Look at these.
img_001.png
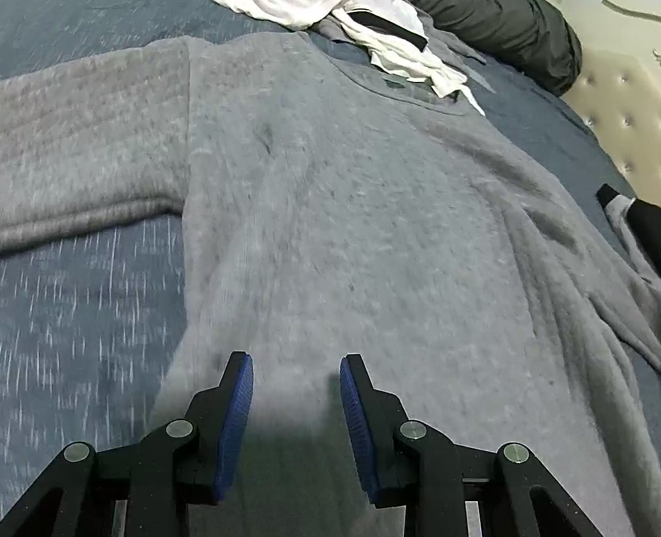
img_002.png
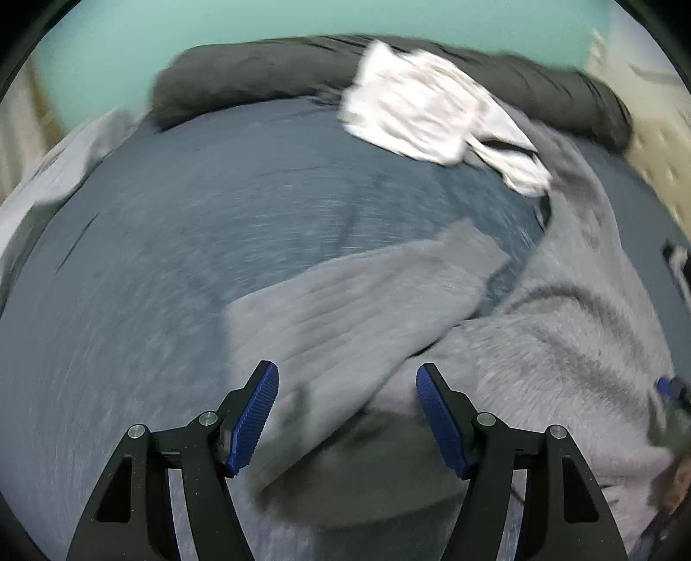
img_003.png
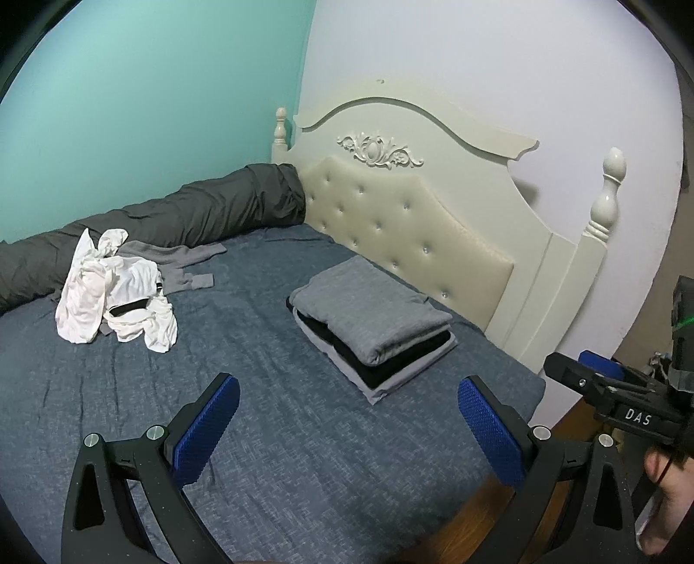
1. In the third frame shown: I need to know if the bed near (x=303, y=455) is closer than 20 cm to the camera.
no
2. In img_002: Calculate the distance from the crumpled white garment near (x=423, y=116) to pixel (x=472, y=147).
roughly 10 cm
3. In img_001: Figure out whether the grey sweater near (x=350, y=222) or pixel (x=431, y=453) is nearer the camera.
That's pixel (x=431, y=453).
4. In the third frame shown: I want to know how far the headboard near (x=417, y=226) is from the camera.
Somewhere near 74 cm.
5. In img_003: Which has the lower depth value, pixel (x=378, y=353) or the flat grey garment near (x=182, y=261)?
Pixel (x=378, y=353), I think.
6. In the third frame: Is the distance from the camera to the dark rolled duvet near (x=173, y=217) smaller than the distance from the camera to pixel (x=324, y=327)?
no
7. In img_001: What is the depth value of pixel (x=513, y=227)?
27 cm.
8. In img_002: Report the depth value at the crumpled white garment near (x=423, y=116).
38 cm.
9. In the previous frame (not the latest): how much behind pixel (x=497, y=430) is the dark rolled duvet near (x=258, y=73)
Estimated 42 cm.
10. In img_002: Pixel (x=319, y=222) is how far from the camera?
Roughly 29 cm.
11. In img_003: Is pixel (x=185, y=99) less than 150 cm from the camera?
yes
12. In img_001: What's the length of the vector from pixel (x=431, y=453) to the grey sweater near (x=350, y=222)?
approx 14 cm
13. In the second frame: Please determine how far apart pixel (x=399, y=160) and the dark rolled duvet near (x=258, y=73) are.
About 50 cm.
